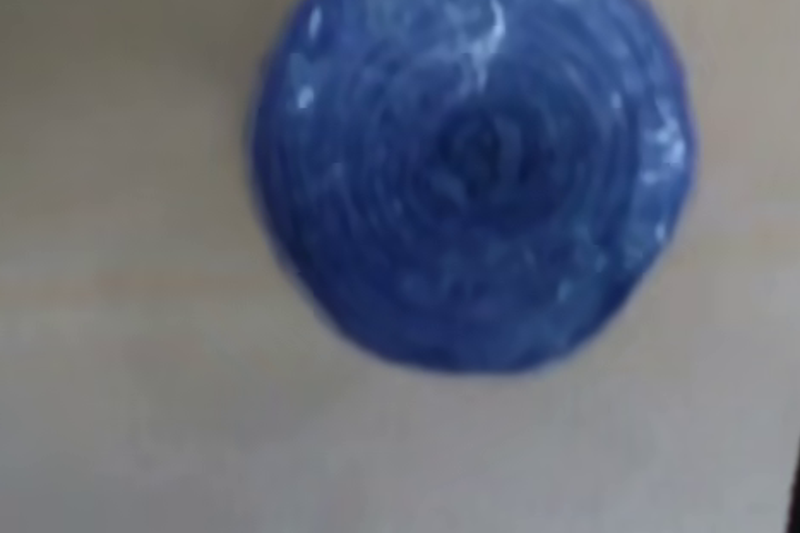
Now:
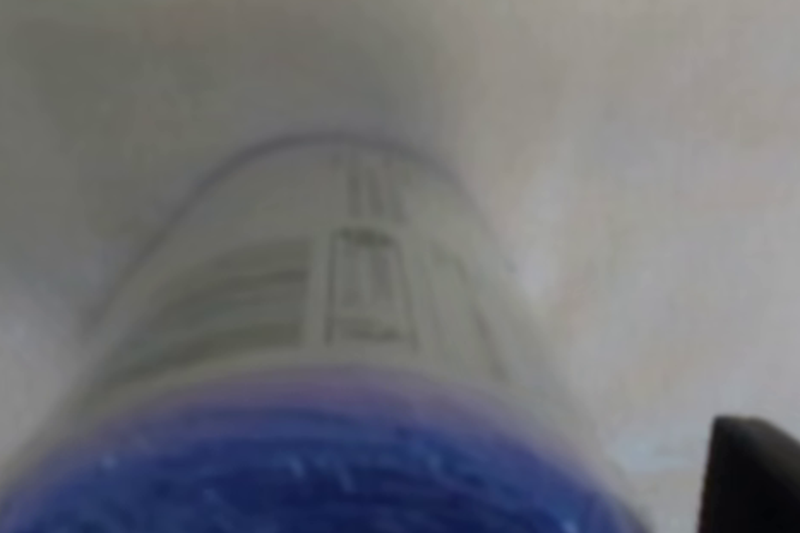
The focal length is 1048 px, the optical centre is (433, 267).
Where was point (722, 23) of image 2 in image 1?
out of view
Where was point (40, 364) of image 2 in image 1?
[209, 124]
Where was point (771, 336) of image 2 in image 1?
[772, 122]
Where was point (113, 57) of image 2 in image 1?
out of view
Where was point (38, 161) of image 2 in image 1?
out of view
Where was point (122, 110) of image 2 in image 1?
out of view
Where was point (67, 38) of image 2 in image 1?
out of view
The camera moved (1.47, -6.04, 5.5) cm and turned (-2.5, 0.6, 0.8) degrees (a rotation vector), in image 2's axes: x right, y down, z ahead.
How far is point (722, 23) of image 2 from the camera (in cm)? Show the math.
In image 1: out of view, so can't triangulate
Depth ≈ 18.3 cm
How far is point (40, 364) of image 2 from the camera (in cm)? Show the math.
In image 1: (209, 124)
Lens distortion: small
Without the rotation = (209, 124) rotated by (2.5, -0.6, -0.8) degrees = (194, 80)
Shift in y = 80 − 364 = -284 px
Pixels from centre = 80 − 267 = -187 px
Depth = (focal length × move down − pixels from centre × move ahead) / shift = (1048 × (-6.04) − (-187) × 5.5) / (-284) = (-6329.92 − (-1028.5)) / (-284) = -5301.42 / (-284) = 18.7 cm
